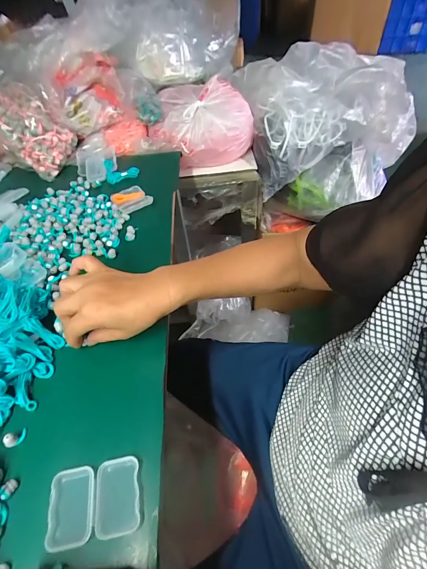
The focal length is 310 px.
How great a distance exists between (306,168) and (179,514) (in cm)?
79.5

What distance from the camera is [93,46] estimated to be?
673 millimetres

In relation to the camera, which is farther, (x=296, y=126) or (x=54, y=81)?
(x=296, y=126)

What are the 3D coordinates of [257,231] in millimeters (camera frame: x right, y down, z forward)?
(126, -152, 880)

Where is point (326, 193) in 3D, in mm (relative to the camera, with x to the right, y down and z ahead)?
(298, -239, 811)

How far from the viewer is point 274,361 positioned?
1.576 feet

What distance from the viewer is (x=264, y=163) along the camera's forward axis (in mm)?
773

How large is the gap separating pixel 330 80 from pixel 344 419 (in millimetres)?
857

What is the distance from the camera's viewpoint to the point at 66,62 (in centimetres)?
61.5

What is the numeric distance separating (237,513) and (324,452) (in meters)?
0.239

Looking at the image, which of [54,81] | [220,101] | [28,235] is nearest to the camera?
[28,235]

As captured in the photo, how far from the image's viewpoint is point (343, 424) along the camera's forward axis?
0.939 ft

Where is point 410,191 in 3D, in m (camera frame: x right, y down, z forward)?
(0.145, -0.069, 0.228)

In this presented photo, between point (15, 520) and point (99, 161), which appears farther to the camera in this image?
point (99, 161)

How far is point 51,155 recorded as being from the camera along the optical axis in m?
0.609

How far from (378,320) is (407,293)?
0.035 m

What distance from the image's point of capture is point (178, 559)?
446 mm

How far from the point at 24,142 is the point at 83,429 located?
55.0cm

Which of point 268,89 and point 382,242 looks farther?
point 268,89

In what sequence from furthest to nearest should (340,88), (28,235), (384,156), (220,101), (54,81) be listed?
(384,156) → (340,88) → (220,101) → (54,81) → (28,235)

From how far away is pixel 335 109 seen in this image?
72.8 centimetres

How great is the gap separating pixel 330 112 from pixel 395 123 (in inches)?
10.42

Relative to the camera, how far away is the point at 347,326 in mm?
1197
